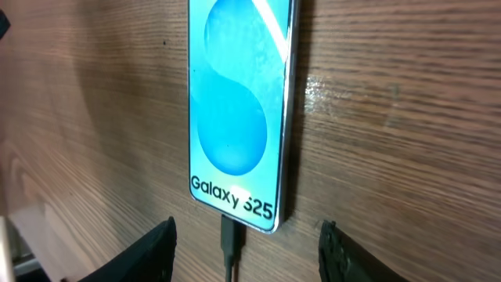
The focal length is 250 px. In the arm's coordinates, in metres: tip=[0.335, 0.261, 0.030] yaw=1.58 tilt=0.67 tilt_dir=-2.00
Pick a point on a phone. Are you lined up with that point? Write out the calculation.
Phone: at (243, 30)
Going straight down, the gripper lands at: (296, 198)
Offset right in the picture ~ -0.026 m
Offset up in the picture ~ 0.082 m
Picture right, in the arm's axes = (cos(yaw), sin(yaw)) = (cos(1.58), sin(1.58)) = (-0.009, 1.000)
Picture up, in the arm's axes = (-sin(yaw), cos(yaw)) = (-1.000, -0.009)
Move = offset right * picture right + offset up * picture up = -0.026 * (-0.009, 1.000) + 0.082 * (-1.000, -0.009) = (-0.082, -0.027) m
New position = tip + move = (0.335, 0.261) + (-0.082, -0.027) = (0.253, 0.234) m
Distance to move = sqrt((-0.082)**2 + (-0.027)**2) = 0.086 m
Lined up (within 0.02 m)? 0.086 >= 0.02, so no
